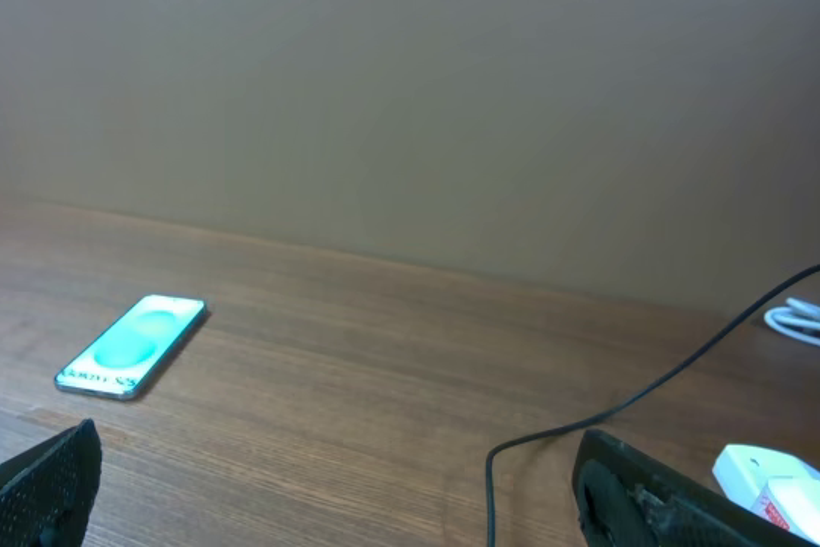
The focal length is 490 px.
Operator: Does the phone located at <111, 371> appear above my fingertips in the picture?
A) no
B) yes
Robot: B) yes
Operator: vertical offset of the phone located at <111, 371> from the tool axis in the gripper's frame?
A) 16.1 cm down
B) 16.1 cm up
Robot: A) 16.1 cm down
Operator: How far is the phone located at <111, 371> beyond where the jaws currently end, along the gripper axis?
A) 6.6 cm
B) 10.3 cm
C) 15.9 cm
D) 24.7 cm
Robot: D) 24.7 cm
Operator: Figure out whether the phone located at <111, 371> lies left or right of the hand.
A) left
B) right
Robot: A) left
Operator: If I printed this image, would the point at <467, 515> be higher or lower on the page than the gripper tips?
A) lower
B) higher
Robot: A) lower
